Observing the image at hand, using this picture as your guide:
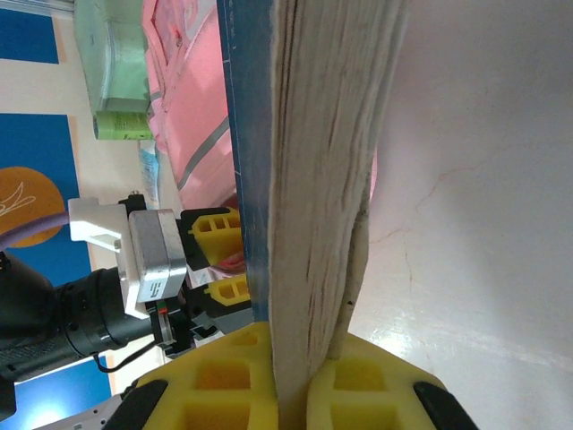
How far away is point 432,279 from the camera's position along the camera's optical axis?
23.9 centimetres

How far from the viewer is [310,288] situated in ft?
0.20

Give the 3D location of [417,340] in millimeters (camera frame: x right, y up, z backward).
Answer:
(97, -92, -256)

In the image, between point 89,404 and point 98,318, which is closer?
point 98,318

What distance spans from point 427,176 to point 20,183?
785 millimetres

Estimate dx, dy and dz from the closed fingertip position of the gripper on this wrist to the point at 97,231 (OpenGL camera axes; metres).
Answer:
(-0.104, 0.025, -0.097)

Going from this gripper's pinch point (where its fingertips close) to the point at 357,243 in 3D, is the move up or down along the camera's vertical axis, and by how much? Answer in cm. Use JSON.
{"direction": "up", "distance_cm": 2.9}

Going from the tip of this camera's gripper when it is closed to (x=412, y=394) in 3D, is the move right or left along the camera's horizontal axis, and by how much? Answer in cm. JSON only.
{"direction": "right", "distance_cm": 2.0}

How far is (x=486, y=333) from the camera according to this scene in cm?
21.4

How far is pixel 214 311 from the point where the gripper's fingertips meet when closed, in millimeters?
149

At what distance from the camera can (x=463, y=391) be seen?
231mm

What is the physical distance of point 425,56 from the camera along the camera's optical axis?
22.2cm

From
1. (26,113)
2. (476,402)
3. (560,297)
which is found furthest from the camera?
(26,113)

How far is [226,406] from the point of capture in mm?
59

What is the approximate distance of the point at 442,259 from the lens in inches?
9.12

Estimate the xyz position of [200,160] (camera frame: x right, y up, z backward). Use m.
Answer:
(-0.086, 0.055, -0.357)

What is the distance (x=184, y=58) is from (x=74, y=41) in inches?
23.50

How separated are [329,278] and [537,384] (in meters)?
0.20

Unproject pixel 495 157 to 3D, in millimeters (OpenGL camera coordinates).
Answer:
(119, 33, -197)

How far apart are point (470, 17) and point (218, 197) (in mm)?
237

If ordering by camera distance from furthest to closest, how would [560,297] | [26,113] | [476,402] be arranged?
[26,113]
[476,402]
[560,297]

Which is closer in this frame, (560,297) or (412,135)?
(560,297)

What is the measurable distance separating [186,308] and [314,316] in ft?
0.63

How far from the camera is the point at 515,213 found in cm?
19.3

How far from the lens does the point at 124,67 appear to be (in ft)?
1.88

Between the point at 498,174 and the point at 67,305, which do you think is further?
the point at 67,305

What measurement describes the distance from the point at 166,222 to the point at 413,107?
174 millimetres
